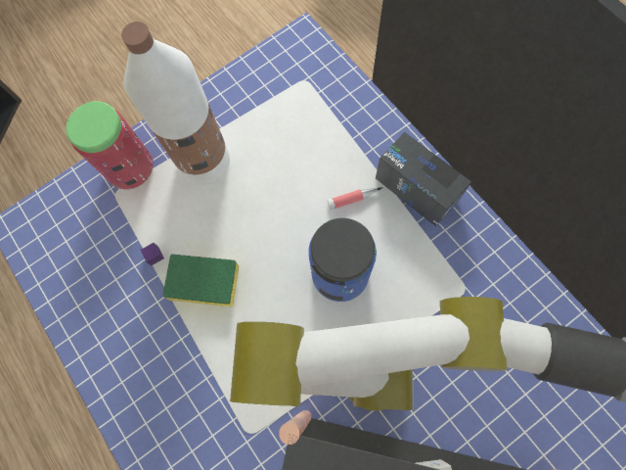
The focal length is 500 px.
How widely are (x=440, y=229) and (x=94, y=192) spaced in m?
0.564

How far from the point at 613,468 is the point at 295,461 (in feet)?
1.639

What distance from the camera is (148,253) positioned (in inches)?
29.77

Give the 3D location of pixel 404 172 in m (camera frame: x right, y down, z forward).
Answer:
(0.131, -0.089, 0.726)

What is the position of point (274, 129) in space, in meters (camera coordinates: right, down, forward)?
(-0.065, -0.176, 0.838)

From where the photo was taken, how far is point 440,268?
2.492 feet

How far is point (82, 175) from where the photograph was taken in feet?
2.711

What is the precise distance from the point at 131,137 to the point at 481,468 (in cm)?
66.9

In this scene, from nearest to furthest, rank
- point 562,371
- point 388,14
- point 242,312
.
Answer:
point 562,371
point 242,312
point 388,14

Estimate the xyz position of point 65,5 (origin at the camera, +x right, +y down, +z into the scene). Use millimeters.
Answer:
(-881, -815, 1737)

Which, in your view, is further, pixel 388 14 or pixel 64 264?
pixel 388 14

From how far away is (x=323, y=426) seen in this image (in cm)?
69.1

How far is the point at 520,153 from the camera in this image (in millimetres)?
990

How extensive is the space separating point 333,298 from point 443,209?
200mm

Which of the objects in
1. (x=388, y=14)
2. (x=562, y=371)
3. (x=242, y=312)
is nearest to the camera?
(x=562, y=371)

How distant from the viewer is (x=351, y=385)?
49.7cm

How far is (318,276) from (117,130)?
0.347 metres

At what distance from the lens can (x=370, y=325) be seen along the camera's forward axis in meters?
0.490

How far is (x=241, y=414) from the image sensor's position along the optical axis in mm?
705

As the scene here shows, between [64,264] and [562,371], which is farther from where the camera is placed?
[64,264]

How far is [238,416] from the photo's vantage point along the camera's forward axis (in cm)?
70.5

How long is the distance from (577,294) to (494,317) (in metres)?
0.743
